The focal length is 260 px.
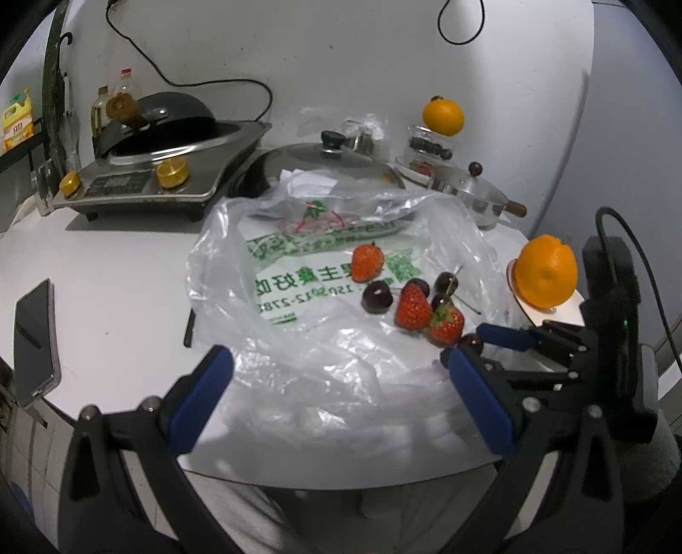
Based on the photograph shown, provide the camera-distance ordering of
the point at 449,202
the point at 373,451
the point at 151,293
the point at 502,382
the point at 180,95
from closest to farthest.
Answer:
the point at 502,382 < the point at 373,451 < the point at 151,293 < the point at 449,202 < the point at 180,95

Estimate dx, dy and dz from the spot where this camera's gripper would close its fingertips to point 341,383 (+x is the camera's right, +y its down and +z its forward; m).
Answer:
(0.001, 0.035, 0.030)

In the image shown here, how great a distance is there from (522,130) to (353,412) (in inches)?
35.09

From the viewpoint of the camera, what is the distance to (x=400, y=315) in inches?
8.79

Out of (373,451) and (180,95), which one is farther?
(180,95)

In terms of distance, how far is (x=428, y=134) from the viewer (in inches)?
20.27

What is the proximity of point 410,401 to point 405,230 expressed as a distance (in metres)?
0.219

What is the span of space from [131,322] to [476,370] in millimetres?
265

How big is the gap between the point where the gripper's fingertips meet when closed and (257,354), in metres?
0.060

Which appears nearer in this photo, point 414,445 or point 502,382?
point 502,382

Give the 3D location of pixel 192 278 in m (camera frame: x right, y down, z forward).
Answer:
(-0.092, 0.002, 0.145)

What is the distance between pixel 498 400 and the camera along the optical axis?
68mm

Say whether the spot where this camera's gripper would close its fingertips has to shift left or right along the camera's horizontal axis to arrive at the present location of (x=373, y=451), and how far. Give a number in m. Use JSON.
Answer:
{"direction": "right", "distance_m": 0.023}

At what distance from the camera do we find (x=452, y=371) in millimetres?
107

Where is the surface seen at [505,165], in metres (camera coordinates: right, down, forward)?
(0.530, -0.352, 0.662)

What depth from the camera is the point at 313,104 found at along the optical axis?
0.566 m

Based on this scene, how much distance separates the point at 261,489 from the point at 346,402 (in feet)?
0.279

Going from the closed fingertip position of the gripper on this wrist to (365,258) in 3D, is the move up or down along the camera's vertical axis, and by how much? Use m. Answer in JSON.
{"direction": "up", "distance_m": 0.053}

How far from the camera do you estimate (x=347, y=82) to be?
0.529m

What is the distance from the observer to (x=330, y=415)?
0.157m

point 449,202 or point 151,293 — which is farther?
point 449,202

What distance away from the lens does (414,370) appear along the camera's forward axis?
0.198 m

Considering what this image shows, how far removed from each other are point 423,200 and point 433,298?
0.115 metres

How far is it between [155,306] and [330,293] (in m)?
0.176

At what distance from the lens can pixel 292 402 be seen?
0.512 ft

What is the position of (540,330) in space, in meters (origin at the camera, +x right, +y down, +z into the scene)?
(0.169, 0.046, 0.169)

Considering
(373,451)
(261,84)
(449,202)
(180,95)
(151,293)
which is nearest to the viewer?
(373,451)
